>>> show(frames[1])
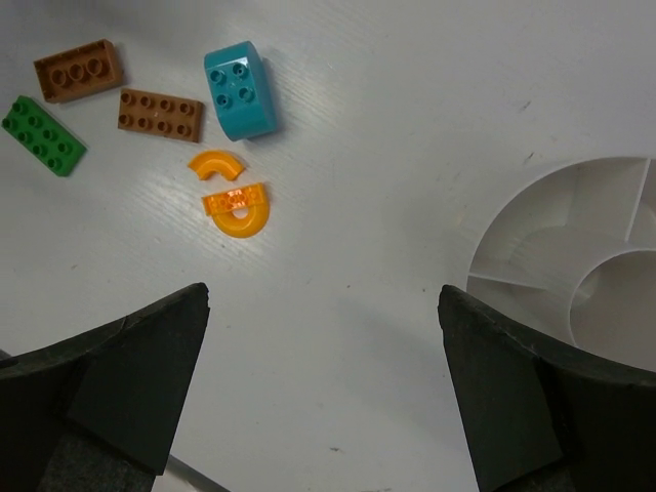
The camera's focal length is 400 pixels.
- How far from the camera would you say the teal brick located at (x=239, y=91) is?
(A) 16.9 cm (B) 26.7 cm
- B
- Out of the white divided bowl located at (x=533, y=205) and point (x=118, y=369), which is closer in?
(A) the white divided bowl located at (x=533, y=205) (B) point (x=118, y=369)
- B
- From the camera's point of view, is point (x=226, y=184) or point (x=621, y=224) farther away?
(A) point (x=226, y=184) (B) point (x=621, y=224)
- A
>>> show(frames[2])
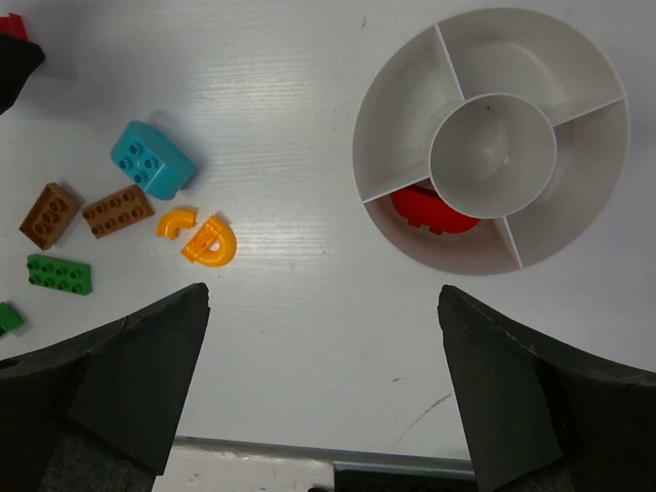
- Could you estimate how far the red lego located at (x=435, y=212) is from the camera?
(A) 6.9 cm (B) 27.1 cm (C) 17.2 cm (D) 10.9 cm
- B
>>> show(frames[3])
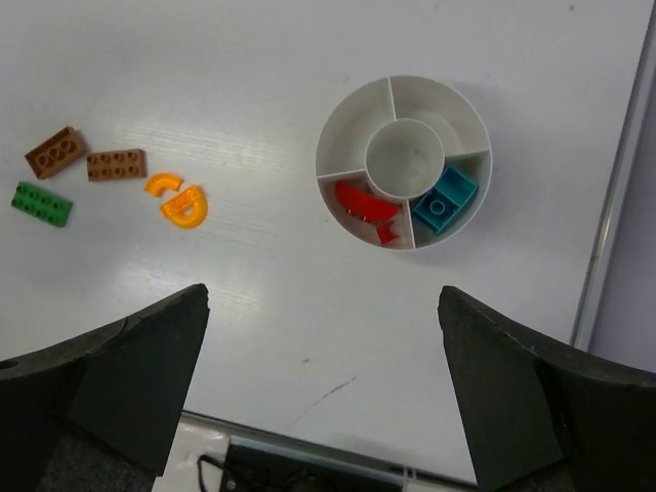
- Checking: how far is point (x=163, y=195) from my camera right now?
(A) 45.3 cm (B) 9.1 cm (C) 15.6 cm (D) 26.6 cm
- A
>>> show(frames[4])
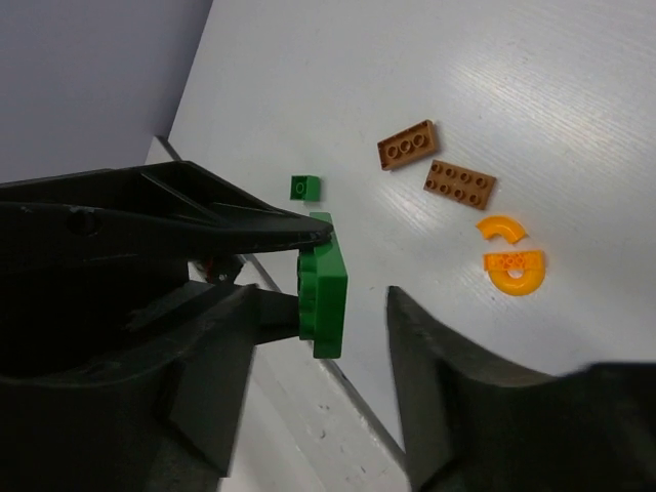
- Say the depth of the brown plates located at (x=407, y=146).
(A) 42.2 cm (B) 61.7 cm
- A
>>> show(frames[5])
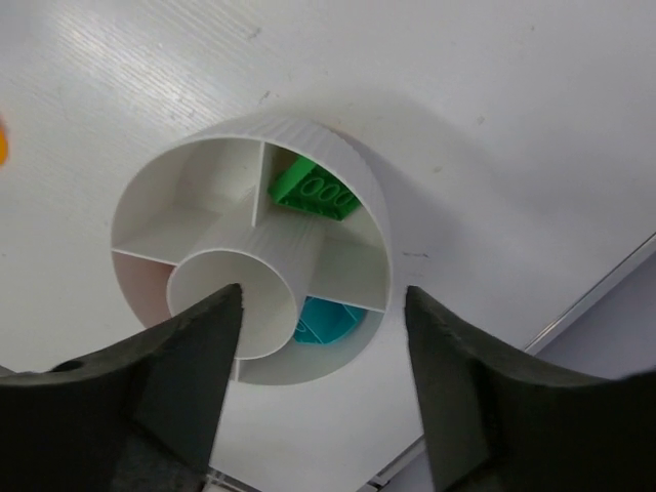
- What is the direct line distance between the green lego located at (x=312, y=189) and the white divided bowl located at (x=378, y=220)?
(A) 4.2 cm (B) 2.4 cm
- A
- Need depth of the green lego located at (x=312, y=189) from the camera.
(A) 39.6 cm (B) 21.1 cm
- B
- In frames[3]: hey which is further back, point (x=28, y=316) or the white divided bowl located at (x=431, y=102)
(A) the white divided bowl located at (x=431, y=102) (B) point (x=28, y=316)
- B
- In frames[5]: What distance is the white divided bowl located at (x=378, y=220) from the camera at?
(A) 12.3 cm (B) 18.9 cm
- B
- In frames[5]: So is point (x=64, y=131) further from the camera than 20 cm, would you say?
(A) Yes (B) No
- A
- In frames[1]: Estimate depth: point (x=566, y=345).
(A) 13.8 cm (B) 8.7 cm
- B
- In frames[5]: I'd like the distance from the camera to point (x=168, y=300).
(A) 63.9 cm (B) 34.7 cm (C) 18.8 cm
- C
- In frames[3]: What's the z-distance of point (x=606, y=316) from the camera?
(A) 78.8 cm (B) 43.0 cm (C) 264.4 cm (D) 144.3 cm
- B
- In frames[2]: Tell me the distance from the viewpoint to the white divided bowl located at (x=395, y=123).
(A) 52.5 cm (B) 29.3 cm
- B
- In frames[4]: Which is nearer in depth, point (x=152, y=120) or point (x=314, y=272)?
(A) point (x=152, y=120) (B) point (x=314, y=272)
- B
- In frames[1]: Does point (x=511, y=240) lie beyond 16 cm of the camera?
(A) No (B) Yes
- B
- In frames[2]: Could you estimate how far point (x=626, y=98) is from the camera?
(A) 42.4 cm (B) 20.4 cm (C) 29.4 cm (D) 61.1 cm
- B
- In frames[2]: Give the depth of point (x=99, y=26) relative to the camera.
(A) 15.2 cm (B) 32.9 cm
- B
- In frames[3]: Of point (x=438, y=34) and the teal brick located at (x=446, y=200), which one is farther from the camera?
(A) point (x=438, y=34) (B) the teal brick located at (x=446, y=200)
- A
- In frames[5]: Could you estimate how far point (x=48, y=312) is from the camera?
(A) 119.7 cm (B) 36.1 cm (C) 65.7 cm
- B
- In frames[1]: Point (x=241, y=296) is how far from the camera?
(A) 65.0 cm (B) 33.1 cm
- B
